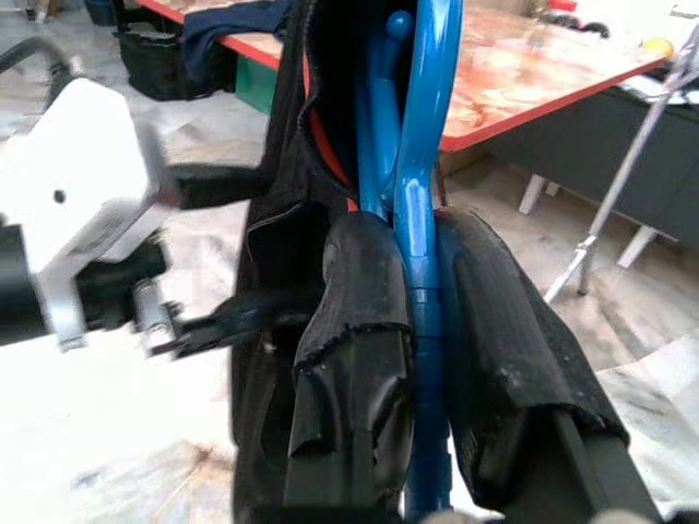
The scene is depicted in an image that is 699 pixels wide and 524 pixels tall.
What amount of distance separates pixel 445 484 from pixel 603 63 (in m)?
1.055

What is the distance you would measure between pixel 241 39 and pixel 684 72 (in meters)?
0.861

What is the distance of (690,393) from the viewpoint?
1.108 m

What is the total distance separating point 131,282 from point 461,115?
0.512m

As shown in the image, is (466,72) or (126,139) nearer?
(126,139)

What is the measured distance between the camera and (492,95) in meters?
0.657

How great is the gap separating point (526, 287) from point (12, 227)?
0.536 feet

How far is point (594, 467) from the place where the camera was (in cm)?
6.3

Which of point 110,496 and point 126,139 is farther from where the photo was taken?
point 110,496

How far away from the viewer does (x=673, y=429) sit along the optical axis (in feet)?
3.371

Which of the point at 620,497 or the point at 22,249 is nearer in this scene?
the point at 620,497

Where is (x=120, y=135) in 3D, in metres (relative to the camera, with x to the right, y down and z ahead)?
(-0.067, -0.035, 0.130)

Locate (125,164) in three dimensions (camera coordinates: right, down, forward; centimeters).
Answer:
(-6.6, -2.6, 13.0)

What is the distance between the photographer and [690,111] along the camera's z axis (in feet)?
3.700

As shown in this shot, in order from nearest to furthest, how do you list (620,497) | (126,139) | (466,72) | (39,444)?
(620,497)
(126,139)
(466,72)
(39,444)

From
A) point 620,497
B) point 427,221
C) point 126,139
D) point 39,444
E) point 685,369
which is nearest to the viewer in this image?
point 620,497

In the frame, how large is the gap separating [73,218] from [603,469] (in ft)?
0.484

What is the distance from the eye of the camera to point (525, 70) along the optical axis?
30.97 inches

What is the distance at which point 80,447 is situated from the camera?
0.885m

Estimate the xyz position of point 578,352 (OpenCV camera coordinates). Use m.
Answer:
(0.034, 0.015, 0.065)

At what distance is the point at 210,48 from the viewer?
31.84 inches

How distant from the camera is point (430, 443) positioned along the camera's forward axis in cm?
7.2
